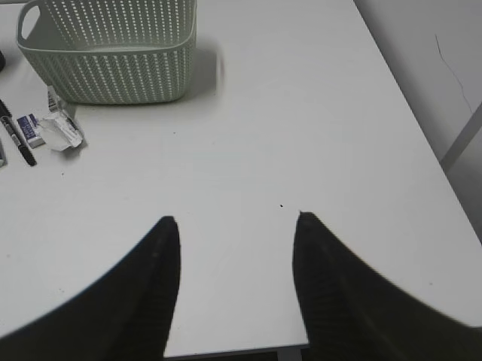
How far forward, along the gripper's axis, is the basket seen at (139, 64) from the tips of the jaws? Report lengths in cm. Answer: It's 33.4 centimeters.
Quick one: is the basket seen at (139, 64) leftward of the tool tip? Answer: Yes.
